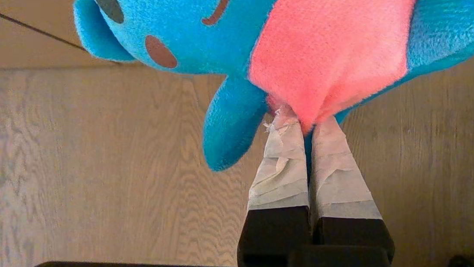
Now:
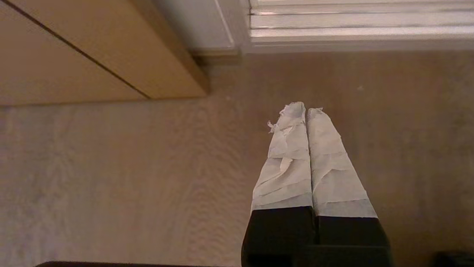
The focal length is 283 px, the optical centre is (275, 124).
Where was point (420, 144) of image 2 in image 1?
[451, 128]
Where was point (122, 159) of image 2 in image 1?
[95, 138]
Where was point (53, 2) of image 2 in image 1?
out of view
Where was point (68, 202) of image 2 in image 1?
[37, 186]
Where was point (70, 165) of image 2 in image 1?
[34, 144]
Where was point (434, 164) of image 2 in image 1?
[465, 152]
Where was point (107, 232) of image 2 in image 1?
[85, 221]
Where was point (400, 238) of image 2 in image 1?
[416, 235]
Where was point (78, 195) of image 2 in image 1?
[48, 179]
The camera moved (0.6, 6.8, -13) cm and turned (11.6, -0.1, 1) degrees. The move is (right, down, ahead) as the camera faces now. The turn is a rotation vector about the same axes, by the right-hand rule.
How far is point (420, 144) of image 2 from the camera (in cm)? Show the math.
Match in image 1: (451, 128)
Lens distortion: small
With the camera's turn undone = (451, 128) rotated by (-11.6, 0.1, -1) degrees = (456, 183)
Disparity in y = 183 - 144 = 39 px
Pixels from centre = 183 - 124 = 59 px
Depth = (focal length × move down - pixels from centre × move ahead) / disparity = (283 × 6.8 - 59 × (-13)) / 39 = (1924.4 - (-767)) / 39 = 2691.4 / 39 = 69.0 cm
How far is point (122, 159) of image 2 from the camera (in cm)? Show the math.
Match in image 1: (95, 138)
Lens distortion: small
With the camera's turn undone = (95, 138) rotated by (-11.6, 0.1, -1) degrees = (91, 200)
Disparity in y = 200 - 159 = 41 px
Pixels from centre = 200 - 124 = 76 px
Depth = (focal length × move down - pixels from centre × move ahead) / disparity = (283 × 6.8 - 76 × (-13)) / 41 = (1924.4 - (-988)) / 41 = 2912.4 / 41 = 71.0 cm
